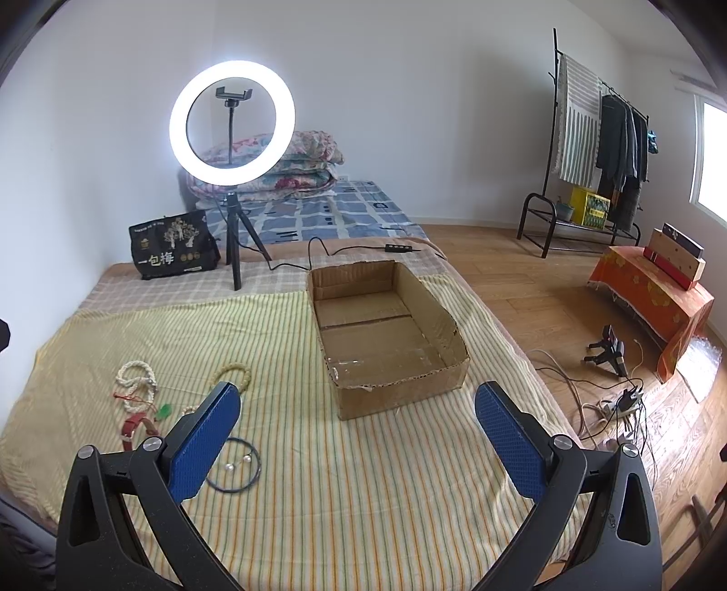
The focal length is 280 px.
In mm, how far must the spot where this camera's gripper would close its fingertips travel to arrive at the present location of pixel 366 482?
185

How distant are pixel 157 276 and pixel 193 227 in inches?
6.51

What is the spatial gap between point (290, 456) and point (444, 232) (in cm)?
177.0

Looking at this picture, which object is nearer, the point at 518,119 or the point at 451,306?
the point at 451,306

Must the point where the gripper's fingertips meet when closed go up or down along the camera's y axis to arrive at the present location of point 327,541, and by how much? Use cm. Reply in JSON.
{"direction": "down", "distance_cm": 18.4}

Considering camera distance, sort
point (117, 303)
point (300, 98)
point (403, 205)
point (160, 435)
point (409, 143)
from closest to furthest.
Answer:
point (160, 435)
point (117, 303)
point (300, 98)
point (409, 143)
point (403, 205)

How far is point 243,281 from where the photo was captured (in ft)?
1.866

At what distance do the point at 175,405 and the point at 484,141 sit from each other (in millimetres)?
2137

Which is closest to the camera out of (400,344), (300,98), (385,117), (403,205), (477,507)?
(477,507)

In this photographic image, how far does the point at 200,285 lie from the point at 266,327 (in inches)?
9.45

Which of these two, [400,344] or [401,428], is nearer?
[401,428]

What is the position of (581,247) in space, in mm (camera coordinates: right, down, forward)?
(1870, -453, 1754)

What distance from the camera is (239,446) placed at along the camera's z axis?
0.267 meters

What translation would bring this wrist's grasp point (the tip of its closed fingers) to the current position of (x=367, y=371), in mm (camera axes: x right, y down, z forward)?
(12, 54, 230)

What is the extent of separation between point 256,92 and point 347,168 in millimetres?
1344

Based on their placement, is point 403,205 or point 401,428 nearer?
point 401,428

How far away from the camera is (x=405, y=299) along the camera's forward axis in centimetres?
48.2

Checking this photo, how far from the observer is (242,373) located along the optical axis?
35.7cm

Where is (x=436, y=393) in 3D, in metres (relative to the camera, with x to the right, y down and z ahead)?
(0.096, 0.111, 0.319)

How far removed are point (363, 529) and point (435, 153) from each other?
1943mm

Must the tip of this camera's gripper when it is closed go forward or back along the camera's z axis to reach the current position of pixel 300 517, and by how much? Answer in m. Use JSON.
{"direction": "forward", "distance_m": 0.077}

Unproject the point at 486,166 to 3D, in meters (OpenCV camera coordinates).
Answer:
(0.928, -0.981, 1.692)

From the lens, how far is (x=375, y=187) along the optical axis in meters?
1.477

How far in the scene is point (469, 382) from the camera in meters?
0.354

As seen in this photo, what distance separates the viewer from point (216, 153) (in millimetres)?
1022

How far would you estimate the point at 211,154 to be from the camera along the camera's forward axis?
40.00 inches

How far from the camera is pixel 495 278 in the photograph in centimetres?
128.2
